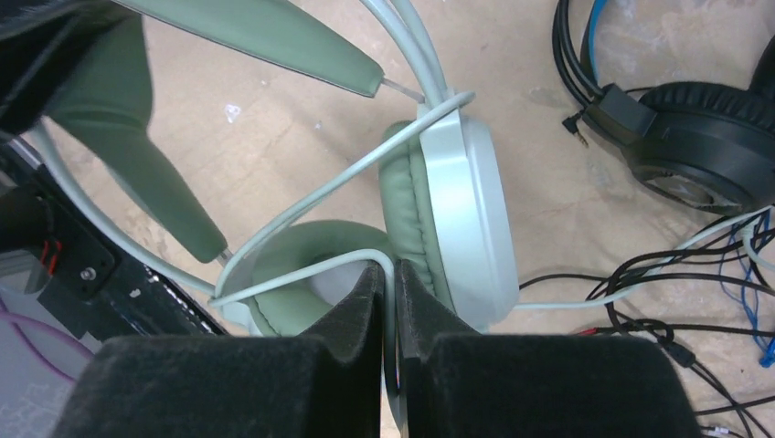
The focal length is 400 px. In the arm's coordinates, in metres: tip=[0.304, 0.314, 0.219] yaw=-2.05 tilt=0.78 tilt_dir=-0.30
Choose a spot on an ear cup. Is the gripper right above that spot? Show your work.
Ear cup: pixel (466, 219)
Where the gripper would land: (434, 212)
Error right in the image ≈ 0.027 m
Error up in the image ≈ 0.019 m
Image right, in the arm's axes = (cos(yaw), sin(yaw)) = (cos(-2.05), sin(-2.05)) = (-0.461, -0.887)
Image up, in the arm's axes = (-sin(yaw), cos(yaw)) = (0.887, -0.461)
Move = error right × image right + error up × image up = 0.027 × (-0.461, -0.887) + 0.019 × (0.887, -0.461) = (0.004, -0.033) m
New position = tip + move = (0.304, 0.314) + (0.004, -0.033) = (0.308, 0.281) m
Distance to move = √(0.004² + (-0.033)²) = 0.033 m
Lined up (within 0.02 m)? 0.033 ≥ 0.02, so no
